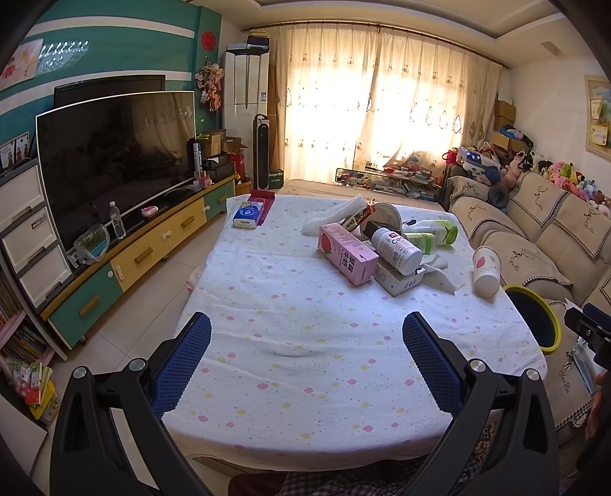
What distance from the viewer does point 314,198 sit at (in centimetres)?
61.1

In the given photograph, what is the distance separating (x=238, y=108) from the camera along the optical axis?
2203 mm

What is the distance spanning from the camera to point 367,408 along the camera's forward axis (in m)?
0.20

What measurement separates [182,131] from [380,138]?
2.23 meters

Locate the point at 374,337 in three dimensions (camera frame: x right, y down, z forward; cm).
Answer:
(9.3, 11.2, 28.4)

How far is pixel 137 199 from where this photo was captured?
1.38 metres

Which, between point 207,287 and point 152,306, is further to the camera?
point 152,306

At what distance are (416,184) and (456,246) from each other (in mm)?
2309

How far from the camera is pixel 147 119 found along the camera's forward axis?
1.25 meters

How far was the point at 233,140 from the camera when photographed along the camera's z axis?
219.6 centimetres

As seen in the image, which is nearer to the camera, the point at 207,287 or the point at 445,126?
the point at 207,287

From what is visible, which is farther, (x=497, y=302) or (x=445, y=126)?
(x=445, y=126)

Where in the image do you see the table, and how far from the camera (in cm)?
(290,381), 22.9 cm

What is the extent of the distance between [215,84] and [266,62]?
25.20 inches

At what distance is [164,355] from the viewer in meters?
0.07

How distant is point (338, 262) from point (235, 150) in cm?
228.9

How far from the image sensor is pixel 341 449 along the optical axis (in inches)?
6.47

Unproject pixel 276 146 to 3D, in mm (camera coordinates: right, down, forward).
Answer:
(-336, -1326, 2758)
